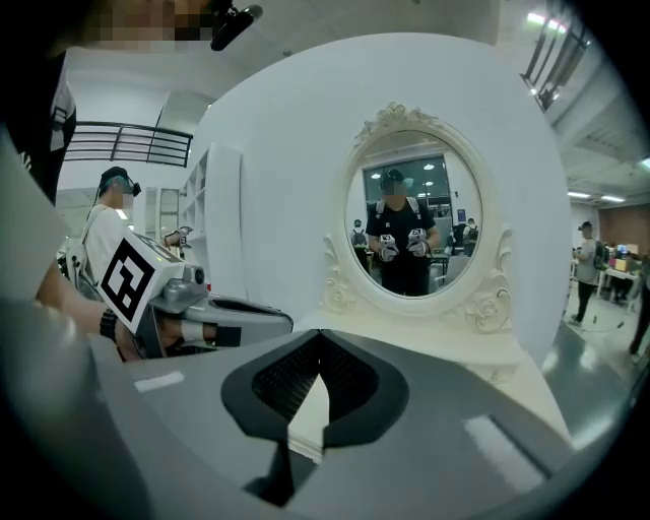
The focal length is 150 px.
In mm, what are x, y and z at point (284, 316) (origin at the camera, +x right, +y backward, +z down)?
(-41, -155, 64)

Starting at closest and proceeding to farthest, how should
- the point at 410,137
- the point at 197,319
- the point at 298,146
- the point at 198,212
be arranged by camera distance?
1. the point at 197,319
2. the point at 410,137
3. the point at 298,146
4. the point at 198,212

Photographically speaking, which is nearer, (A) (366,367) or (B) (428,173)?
(A) (366,367)

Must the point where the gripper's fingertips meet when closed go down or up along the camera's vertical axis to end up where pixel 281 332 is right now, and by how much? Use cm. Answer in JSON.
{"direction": "down", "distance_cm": 2.1}

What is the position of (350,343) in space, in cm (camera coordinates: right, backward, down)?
(1.6, -8.4, 5.2)

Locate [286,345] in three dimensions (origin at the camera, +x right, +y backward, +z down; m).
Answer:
(-0.022, -0.084, 0.054)

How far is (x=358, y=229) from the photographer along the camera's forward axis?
56.1cm

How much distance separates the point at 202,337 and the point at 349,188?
0.58 m

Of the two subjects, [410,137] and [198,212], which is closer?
[410,137]

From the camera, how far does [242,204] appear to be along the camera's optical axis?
100.4 centimetres

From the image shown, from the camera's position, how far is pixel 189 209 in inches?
44.59

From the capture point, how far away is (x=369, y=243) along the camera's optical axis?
0.55m

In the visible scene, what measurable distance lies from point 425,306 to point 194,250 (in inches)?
66.38

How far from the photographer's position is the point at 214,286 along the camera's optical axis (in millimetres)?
882

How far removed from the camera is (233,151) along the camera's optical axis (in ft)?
3.02

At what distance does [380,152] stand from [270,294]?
35.73 inches

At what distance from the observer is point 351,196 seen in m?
0.55

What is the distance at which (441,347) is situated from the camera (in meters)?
0.33

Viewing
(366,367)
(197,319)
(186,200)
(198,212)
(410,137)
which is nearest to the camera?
(366,367)

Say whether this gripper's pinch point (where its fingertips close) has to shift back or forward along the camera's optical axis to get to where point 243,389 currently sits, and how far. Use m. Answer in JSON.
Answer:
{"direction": "back", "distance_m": 0.062}

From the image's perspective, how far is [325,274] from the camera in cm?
62.5

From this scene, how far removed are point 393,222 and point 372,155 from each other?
0.820 feet

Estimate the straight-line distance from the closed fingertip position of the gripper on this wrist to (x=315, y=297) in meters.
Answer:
0.63

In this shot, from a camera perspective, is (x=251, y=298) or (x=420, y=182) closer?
(x=420, y=182)

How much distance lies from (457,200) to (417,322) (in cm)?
40.7

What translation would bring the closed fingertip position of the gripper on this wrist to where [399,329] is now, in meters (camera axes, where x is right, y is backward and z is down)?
(0.264, -0.355, 0.194)

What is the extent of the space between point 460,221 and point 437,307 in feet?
0.89
